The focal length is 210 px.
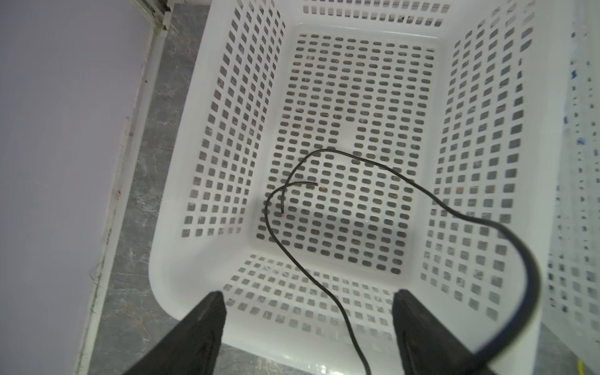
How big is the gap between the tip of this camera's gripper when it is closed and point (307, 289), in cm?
10.7

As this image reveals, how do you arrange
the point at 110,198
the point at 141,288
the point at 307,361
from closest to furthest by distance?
the point at 307,361 < the point at 141,288 < the point at 110,198

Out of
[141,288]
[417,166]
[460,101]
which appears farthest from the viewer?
[141,288]

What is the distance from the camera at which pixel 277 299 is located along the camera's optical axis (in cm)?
17.1

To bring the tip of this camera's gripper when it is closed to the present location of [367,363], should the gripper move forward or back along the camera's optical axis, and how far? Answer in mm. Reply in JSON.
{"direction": "forward", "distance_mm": 42}

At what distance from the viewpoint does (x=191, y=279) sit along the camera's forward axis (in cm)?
16.7

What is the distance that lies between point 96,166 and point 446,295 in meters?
0.46

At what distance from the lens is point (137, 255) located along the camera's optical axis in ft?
0.91

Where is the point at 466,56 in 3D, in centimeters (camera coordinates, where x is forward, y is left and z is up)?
(21.3, -16.4, 12.2)

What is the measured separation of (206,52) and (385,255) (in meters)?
0.25

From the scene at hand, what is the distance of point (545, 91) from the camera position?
141mm

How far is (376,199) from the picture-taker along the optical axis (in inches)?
9.57

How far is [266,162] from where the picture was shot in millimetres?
261

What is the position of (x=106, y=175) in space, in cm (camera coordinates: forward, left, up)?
(32.5, 30.5, 1.3)

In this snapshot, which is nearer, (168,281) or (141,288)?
(168,281)

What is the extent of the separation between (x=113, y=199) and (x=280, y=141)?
0.30m

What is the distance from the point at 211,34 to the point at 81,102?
0.798ft

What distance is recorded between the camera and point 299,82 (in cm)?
26.6

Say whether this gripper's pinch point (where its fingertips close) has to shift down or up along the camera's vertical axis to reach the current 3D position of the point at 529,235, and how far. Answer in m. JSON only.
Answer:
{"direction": "up", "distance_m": 0.021}

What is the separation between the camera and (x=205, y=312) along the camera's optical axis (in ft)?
0.26

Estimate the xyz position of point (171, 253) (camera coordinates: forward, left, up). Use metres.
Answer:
(0.167, 0.105, -0.051)

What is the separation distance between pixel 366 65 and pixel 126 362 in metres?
0.46

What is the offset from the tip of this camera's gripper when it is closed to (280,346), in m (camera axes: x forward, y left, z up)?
(0.049, 0.015, -0.052)

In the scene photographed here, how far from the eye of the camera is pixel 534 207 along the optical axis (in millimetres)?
134

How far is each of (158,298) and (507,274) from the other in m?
0.24

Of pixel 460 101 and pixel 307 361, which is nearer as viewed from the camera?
pixel 307 361

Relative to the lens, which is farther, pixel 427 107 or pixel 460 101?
pixel 427 107
